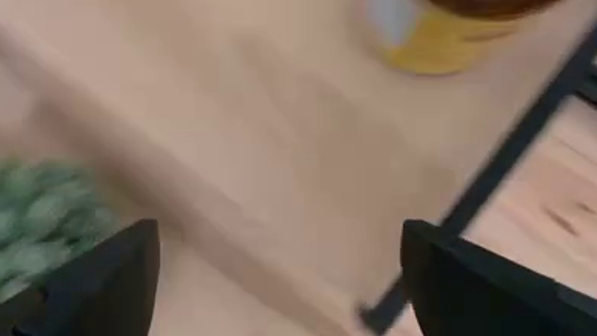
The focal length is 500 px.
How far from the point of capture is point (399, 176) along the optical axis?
26.1cm

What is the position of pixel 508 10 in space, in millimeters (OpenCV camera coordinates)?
(65, -49, 164)

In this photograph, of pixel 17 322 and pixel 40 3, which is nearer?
pixel 17 322

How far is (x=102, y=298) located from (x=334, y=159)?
201 millimetres

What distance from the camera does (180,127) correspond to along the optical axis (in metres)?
0.268

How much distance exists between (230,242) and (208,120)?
0.172 metres

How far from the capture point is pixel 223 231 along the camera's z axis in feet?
1.361

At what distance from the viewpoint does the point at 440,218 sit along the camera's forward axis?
26.1 cm

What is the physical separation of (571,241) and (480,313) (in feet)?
1.191

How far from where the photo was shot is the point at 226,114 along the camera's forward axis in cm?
26.6

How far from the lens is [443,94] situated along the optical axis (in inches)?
10.27

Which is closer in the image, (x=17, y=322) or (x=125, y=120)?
(x=17, y=322)

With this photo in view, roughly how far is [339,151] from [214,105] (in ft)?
0.231

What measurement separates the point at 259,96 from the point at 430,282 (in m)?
0.183

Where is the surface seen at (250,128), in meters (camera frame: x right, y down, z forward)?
(-0.026, -0.021, 0.266)

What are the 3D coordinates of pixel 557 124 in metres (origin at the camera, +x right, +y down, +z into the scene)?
(0.192, -0.033, 0.399)

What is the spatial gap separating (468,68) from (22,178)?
0.276 meters

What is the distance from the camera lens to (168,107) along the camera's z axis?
0.880 ft

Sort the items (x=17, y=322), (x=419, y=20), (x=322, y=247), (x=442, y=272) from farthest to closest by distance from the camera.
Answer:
(x=322, y=247) → (x=419, y=20) → (x=442, y=272) → (x=17, y=322)

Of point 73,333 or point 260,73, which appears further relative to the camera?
point 260,73

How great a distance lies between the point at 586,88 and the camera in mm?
384

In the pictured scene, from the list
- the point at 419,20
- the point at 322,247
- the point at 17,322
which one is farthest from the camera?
the point at 322,247

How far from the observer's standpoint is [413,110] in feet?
0.857
